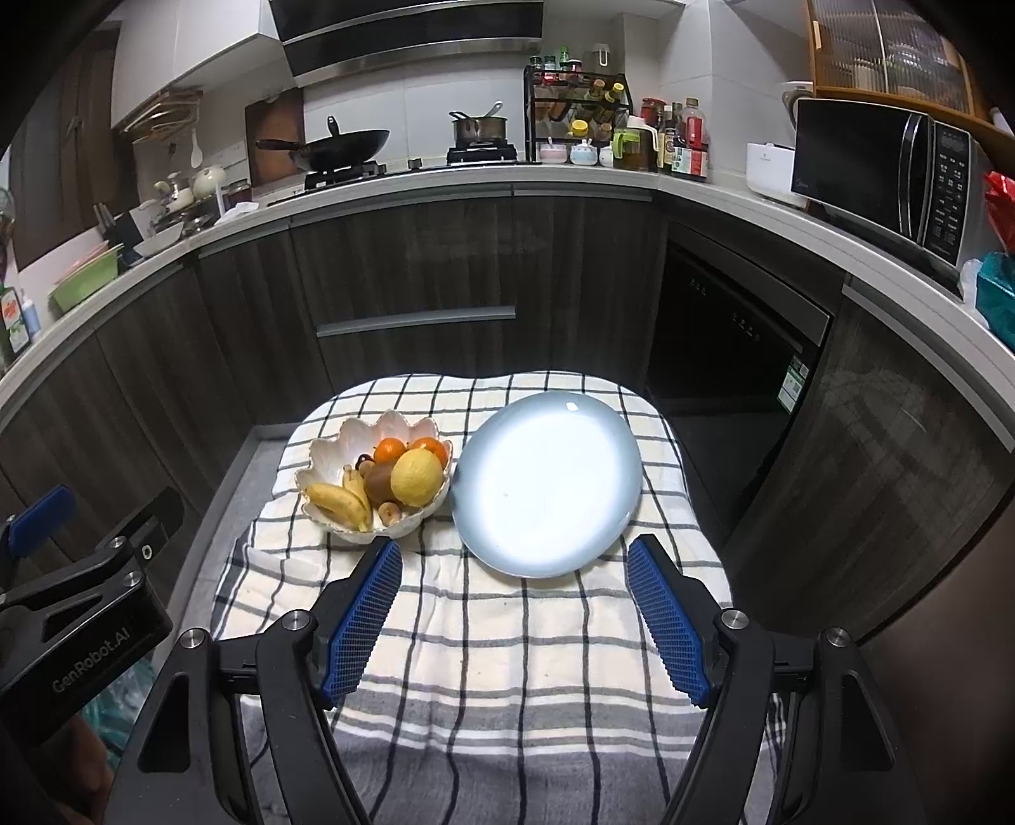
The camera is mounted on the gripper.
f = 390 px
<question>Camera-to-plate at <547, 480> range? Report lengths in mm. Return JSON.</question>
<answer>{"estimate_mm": 491}</answer>
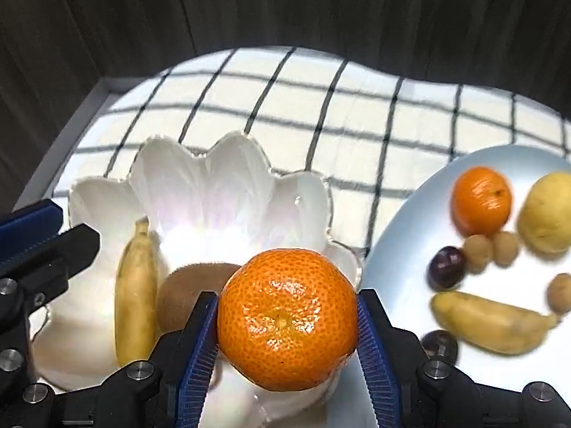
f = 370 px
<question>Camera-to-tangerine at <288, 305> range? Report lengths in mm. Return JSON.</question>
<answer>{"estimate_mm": 100}</answer>
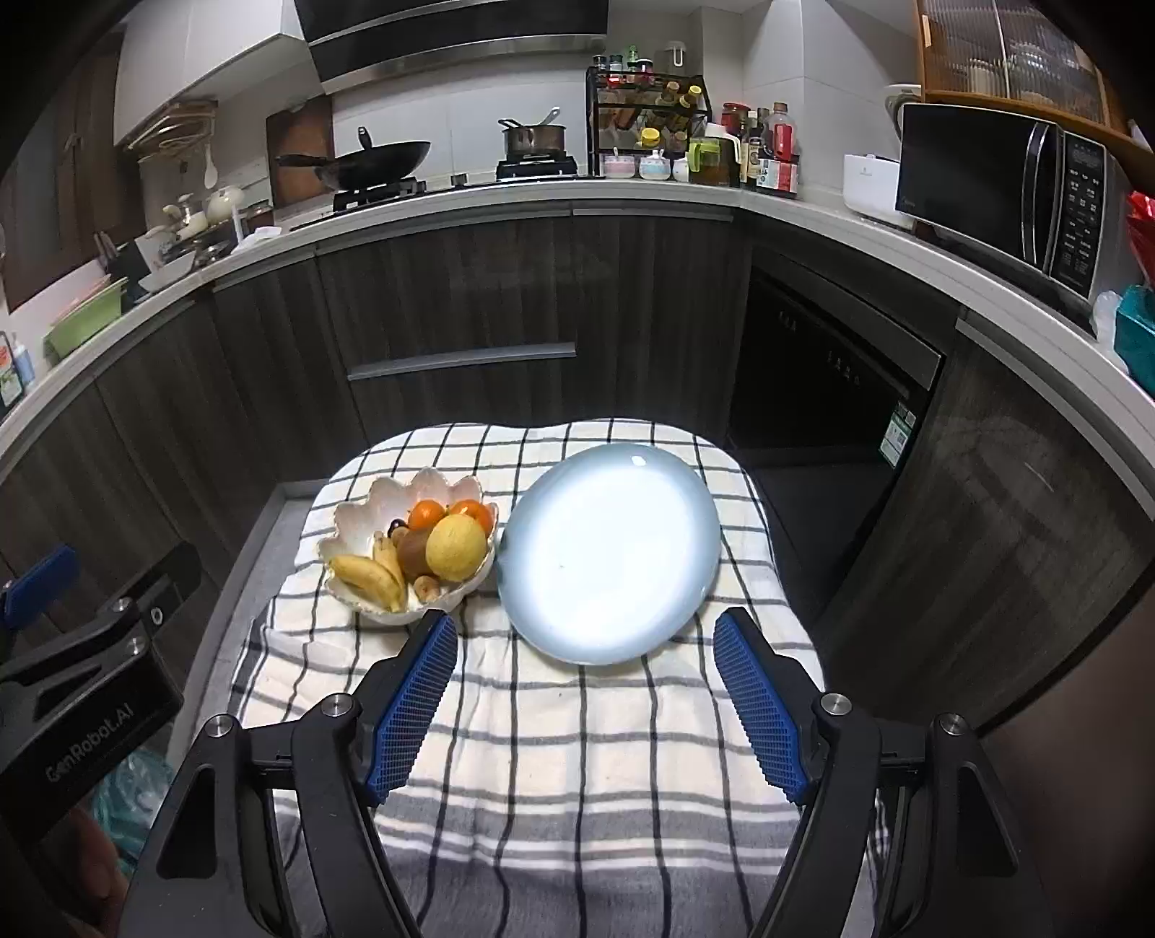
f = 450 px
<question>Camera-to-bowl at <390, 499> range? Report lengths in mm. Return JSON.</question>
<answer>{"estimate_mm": 487}</answer>
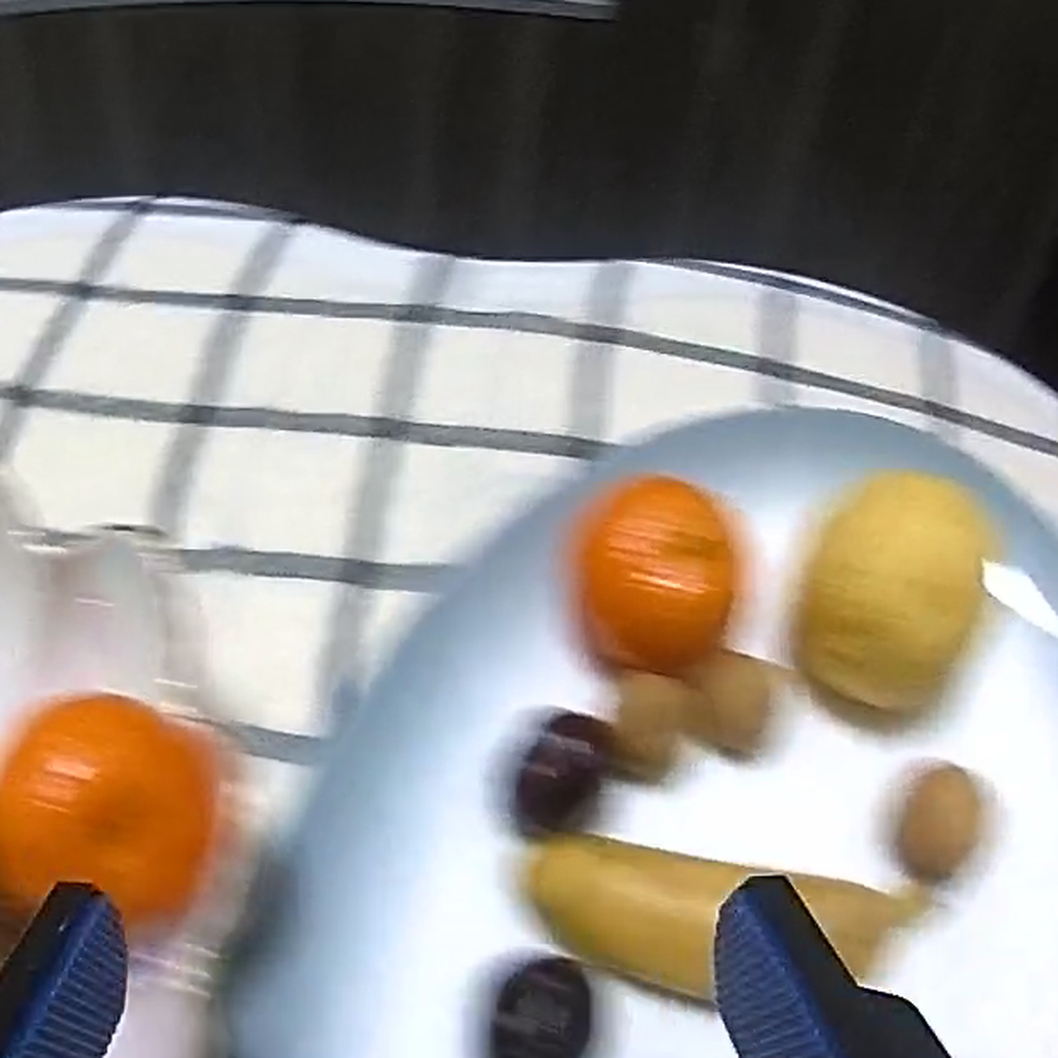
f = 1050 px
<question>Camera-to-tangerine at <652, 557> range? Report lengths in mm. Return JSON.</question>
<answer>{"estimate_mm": 238}</answer>
